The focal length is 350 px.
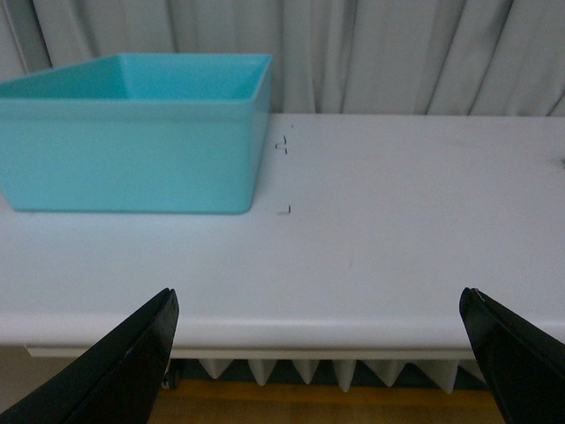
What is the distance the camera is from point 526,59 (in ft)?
1.825

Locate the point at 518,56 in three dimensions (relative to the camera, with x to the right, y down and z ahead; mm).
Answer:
(374, -255, 553)

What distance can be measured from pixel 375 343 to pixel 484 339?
17.2cm

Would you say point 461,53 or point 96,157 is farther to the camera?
point 461,53

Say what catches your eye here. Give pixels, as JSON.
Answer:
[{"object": "teal box", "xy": [141, 141]}]

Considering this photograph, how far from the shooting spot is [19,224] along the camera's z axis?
350 mm

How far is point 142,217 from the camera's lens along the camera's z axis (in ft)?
1.171

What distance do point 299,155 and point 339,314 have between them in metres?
0.306

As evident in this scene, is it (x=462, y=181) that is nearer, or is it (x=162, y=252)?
(x=162, y=252)

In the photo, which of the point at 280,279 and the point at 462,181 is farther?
the point at 462,181

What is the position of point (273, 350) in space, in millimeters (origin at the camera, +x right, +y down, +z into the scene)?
(-7, 97, 256)

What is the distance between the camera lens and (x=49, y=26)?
1.699 feet

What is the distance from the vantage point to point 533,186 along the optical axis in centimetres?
45.9

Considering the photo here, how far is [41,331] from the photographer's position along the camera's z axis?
0.832 feet

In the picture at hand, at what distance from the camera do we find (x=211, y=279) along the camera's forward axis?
292mm

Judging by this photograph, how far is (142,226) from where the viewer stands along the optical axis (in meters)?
0.346

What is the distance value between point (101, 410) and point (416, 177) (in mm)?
464

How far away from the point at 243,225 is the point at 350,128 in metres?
0.348
